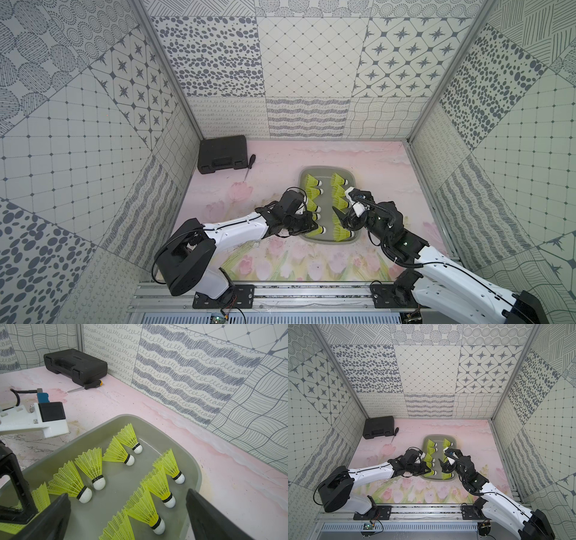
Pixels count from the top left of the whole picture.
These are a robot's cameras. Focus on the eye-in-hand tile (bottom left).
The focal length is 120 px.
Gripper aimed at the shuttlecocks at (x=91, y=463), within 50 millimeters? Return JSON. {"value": false}
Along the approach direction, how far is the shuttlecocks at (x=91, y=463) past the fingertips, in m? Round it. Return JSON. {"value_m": 0.14}
